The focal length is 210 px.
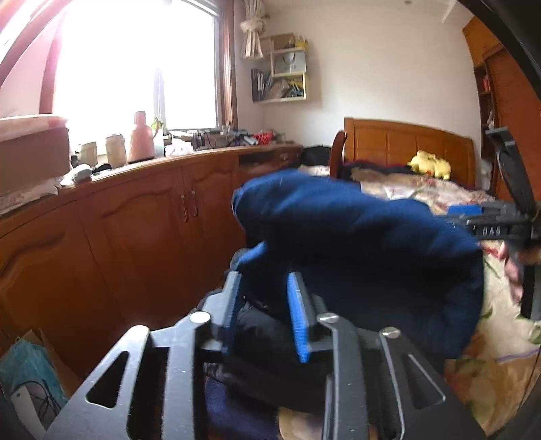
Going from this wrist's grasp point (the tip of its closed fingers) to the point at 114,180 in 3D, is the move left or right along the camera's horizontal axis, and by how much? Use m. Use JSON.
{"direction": "left", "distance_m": 0.363}

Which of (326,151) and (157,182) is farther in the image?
(326,151)

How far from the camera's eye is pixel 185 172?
625 millimetres

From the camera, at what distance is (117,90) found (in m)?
0.63

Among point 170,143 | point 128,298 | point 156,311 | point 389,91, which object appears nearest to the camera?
point 128,298

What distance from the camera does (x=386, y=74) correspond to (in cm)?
121.8

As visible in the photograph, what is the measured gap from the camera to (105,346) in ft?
1.23

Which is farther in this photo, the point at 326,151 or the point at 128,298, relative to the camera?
the point at 326,151

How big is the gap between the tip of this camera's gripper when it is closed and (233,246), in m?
0.81

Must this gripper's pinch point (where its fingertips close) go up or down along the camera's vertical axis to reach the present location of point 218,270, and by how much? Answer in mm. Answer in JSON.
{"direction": "down", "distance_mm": 143}

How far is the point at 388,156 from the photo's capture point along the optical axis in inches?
56.94

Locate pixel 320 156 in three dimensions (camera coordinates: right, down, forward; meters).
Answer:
(0.453, -0.597, 1.618)

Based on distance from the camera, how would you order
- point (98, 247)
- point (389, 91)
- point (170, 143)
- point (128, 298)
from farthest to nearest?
1. point (389, 91)
2. point (170, 143)
3. point (128, 298)
4. point (98, 247)

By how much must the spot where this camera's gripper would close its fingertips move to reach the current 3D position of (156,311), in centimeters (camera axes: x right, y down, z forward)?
(-34.5, 22.7, 43.2)

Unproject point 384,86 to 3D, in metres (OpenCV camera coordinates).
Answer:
(1.031, -1.225, 1.281)

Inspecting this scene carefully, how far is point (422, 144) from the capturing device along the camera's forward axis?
128.3cm

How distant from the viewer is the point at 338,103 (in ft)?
4.99

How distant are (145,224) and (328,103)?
69.13 inches

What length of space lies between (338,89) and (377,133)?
20.71 inches

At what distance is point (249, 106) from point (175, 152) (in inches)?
45.72

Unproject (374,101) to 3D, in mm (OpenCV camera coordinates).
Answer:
(941, -1094, 1384)

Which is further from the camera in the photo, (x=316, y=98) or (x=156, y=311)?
(x=316, y=98)

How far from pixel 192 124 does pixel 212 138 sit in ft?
0.69

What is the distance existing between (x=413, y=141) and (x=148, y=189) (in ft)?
6.11

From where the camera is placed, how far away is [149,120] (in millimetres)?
768

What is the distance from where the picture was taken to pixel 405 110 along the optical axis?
1289mm

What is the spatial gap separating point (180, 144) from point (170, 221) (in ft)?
1.08
